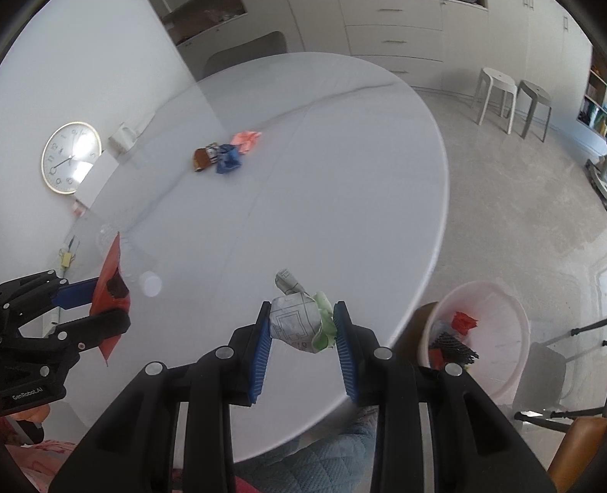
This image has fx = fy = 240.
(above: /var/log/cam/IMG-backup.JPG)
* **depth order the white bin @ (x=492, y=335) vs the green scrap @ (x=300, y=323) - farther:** the white bin
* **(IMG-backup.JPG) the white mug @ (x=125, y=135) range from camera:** 59.2 cm
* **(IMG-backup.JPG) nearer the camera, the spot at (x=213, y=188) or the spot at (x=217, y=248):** the spot at (x=217, y=248)
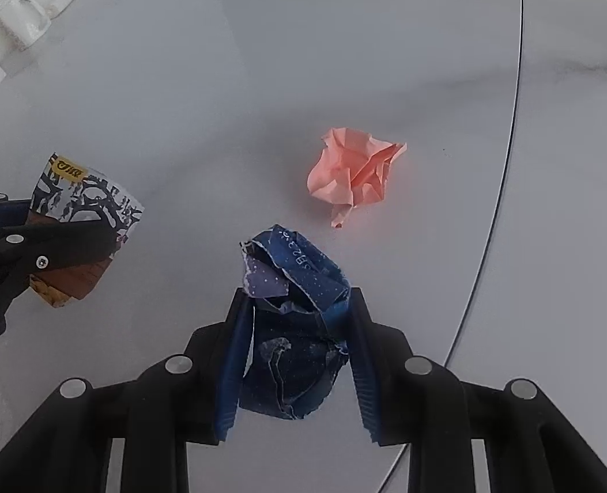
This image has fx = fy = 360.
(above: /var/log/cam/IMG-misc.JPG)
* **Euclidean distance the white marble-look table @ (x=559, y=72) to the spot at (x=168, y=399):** 29.2 cm
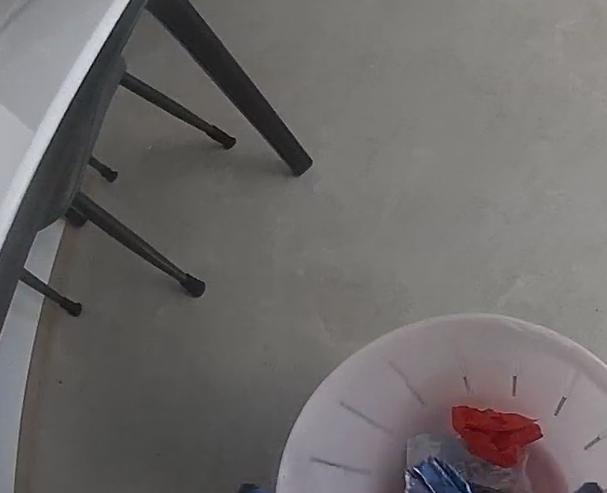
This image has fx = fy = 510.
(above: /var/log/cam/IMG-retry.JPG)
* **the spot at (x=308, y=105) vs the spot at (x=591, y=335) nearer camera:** the spot at (x=591, y=335)
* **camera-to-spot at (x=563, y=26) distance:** 110.4 cm
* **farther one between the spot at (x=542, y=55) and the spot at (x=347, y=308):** the spot at (x=542, y=55)
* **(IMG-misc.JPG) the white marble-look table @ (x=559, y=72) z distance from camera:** 18.7 cm
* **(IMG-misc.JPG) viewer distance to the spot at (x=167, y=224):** 19.4 cm
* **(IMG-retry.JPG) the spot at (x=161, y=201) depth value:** 129.4 cm
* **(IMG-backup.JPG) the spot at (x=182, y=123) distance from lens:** 55.7 cm
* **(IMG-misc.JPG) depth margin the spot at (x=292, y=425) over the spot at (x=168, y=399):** 7.9 cm
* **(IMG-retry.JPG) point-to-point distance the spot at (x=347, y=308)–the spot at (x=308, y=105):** 57.7 cm
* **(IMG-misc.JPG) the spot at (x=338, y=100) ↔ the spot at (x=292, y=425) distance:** 18.3 cm
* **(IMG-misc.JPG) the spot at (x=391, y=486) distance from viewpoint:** 12.5 cm
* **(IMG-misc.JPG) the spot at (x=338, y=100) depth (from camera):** 20.7 cm
